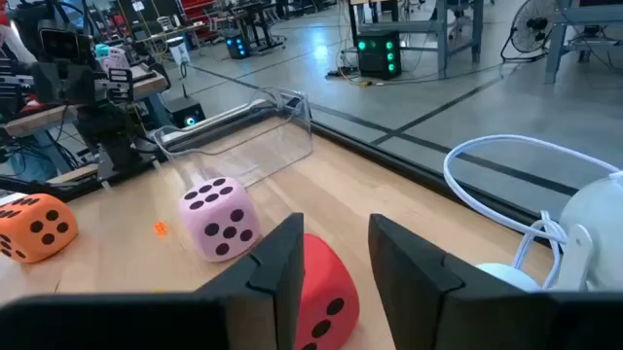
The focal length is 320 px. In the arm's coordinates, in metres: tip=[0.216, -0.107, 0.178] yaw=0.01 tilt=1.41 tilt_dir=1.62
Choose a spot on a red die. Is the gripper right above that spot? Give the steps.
Red die: at (326, 297)
Going straight down, the gripper lands: below the image
Offset right in the image ≈ -0.026 m
Offset up in the image ≈ 0.074 m
Image right, in the arm's axes = (cos(yaw), sin(yaw)) = (cos(0.01), sin(0.01)) = (1.000, 0.010)
Image up, in the arm's axes = (-sin(yaw), cos(yaw)) = (-0.010, 1.000)
Move = offset right * image right + offset up * image up = -0.026 * (1.000, 0.010) + 0.074 * (-0.010, 1.000) = (-0.027, 0.074) m
New position = tip + move = (0.216, -0.107) + (-0.027, 0.074) = (0.189, -0.033) m
Distance to move = sqrt((-0.027)^2 + 0.074^2) = 0.079 m
Lined up (within 0.02 m)? 0.079 >= 0.02, so no
